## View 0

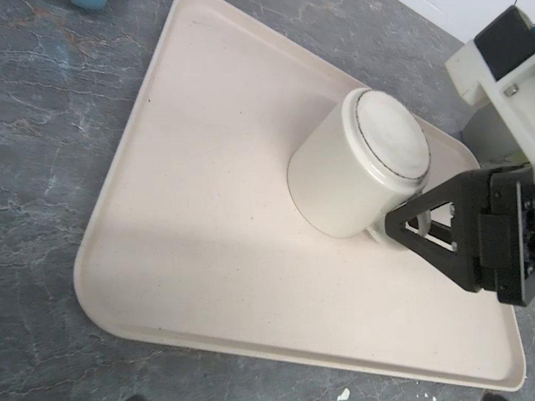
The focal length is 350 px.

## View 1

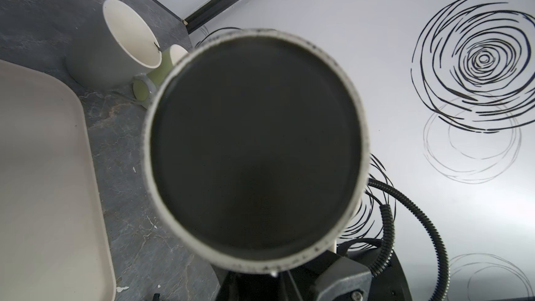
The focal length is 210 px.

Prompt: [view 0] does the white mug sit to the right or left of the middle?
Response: Right.

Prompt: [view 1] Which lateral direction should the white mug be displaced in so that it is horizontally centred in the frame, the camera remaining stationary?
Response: Right.

